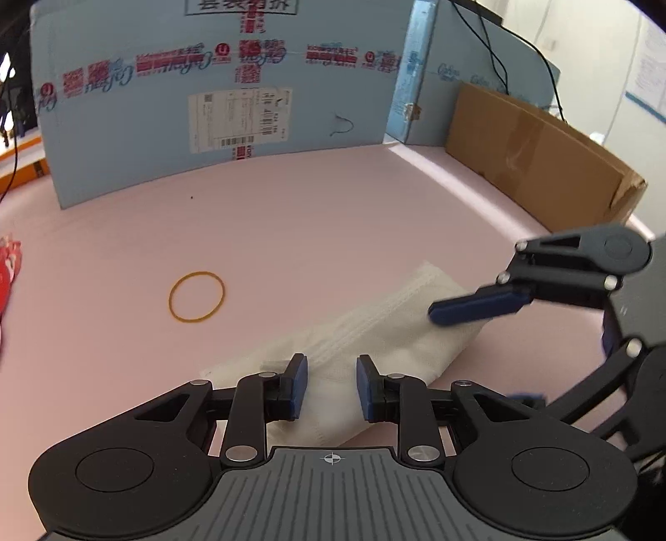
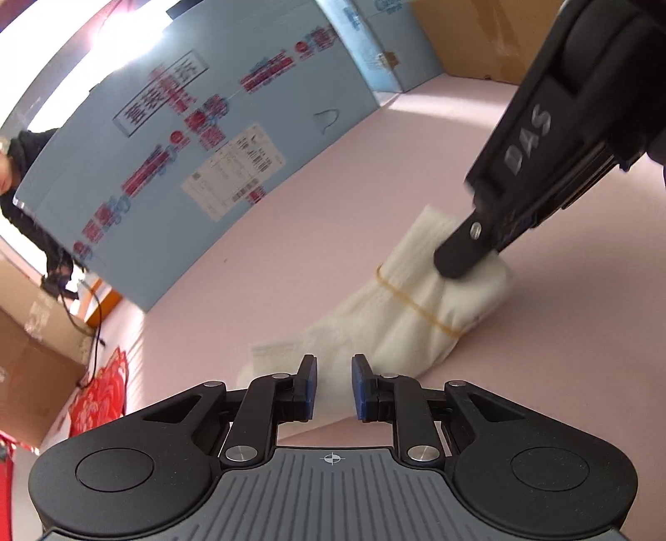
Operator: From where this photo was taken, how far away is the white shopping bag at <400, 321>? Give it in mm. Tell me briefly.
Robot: 157 mm.
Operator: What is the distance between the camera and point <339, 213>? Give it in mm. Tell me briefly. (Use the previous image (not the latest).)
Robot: Its depth is about 309 mm.
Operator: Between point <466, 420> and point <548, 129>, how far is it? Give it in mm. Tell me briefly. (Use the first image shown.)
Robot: Just about 430 mm.
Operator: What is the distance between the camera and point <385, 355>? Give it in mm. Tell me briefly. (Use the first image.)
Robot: Maybe 172 mm.
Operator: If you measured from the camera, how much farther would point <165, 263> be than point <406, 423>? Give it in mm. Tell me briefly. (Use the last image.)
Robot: About 322 mm further away.
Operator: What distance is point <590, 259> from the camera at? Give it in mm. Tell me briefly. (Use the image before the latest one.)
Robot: Estimated at 127 mm.
